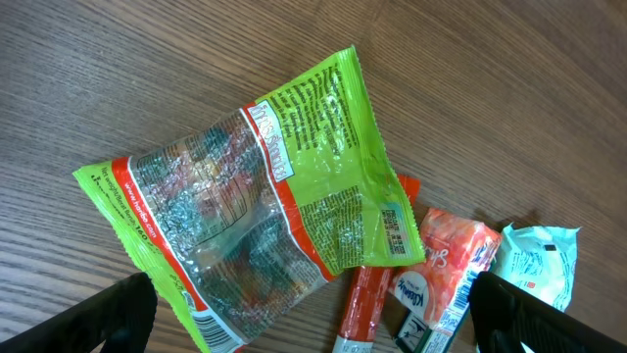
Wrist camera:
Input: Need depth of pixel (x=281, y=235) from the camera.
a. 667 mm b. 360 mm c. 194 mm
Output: c.
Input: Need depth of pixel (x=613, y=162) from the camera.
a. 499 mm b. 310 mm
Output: b.
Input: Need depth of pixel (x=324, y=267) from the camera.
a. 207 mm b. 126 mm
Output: a.
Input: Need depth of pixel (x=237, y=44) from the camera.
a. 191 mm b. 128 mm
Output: a.
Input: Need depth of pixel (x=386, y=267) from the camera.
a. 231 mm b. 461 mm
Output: a.
